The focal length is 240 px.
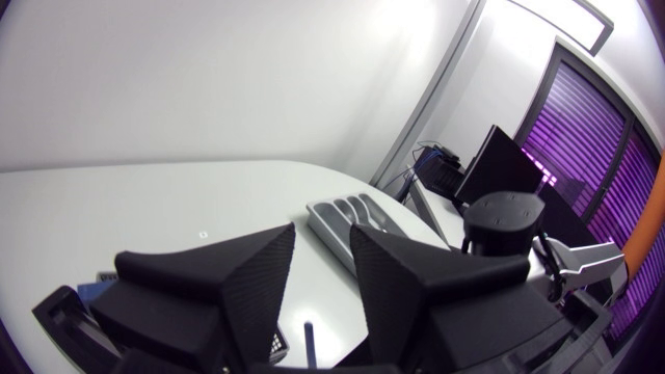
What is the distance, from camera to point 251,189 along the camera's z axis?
0.644 metres

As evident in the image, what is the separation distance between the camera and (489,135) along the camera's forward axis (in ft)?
3.207

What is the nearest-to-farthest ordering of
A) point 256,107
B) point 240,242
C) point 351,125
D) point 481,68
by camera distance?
point 240,242
point 256,107
point 351,125
point 481,68

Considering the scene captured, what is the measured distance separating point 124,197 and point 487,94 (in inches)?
97.08

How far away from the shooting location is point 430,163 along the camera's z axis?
1311mm

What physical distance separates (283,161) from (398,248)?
812 mm

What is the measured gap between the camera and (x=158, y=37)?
0.364 metres

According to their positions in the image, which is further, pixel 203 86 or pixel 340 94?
pixel 340 94

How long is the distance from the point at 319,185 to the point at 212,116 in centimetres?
42.7

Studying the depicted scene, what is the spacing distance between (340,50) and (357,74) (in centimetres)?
14.9

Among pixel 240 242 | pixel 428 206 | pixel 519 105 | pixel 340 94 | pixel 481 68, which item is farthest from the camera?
pixel 481 68

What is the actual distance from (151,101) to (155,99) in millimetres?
12

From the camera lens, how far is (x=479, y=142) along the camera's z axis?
1786 millimetres

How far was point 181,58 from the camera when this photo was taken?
43.6 cm

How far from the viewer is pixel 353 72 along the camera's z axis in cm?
83.0

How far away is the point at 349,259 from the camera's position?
515 mm

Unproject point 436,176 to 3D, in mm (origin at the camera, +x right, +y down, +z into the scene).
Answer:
(674, 39, 1274)

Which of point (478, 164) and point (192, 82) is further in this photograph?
point (478, 164)

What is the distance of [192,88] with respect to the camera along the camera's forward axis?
506 millimetres

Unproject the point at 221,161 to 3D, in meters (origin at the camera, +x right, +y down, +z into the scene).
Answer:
(-0.323, -0.026, 0.707)

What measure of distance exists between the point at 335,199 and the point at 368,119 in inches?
21.51

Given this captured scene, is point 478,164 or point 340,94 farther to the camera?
point 478,164

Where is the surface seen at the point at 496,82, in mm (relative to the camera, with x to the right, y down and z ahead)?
(1588, -796, 1617)
